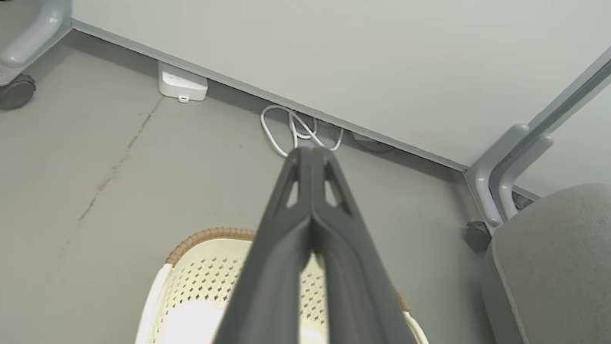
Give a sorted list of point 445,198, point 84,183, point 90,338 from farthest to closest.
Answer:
point 445,198
point 84,183
point 90,338

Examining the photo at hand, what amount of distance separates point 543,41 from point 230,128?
624 millimetres

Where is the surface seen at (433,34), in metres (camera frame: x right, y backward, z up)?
(0.235, -0.652, 0.250)

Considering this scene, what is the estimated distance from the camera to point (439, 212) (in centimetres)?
87.1

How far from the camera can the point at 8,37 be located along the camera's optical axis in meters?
0.677

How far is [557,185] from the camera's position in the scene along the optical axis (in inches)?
37.03

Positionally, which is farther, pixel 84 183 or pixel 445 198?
pixel 445 198

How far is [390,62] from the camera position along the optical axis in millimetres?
699

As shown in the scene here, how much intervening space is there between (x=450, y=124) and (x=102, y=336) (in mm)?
720

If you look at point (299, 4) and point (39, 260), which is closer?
point (39, 260)

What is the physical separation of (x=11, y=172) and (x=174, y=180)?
222 millimetres

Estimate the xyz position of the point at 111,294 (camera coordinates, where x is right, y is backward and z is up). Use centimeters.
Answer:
(-24.3, -49.4, -15.3)

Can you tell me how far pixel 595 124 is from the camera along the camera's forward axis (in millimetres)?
789

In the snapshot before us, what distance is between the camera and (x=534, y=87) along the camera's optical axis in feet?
2.380

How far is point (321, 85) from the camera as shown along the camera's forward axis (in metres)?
0.744

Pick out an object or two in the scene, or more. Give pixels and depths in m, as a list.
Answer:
- basket [206, 235]: 0.418 m

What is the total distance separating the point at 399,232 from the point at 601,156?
0.544 m

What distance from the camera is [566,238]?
54.6 cm
